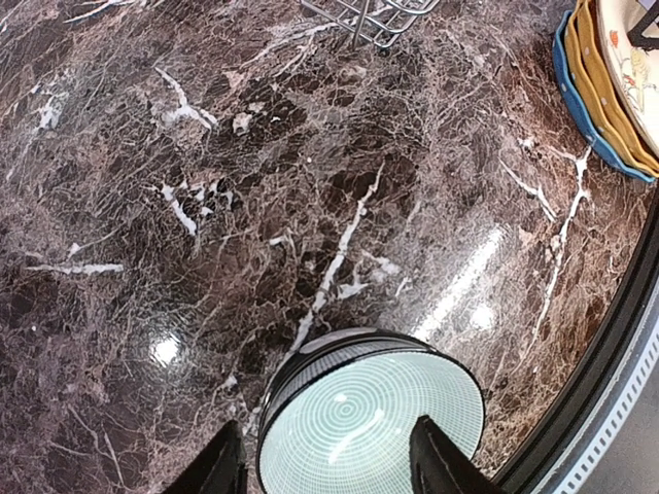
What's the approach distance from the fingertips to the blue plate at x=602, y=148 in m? approx. 0.19 m
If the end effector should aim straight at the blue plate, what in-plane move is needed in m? right 0.24 m; up 0.07 m
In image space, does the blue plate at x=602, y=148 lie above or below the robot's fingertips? above
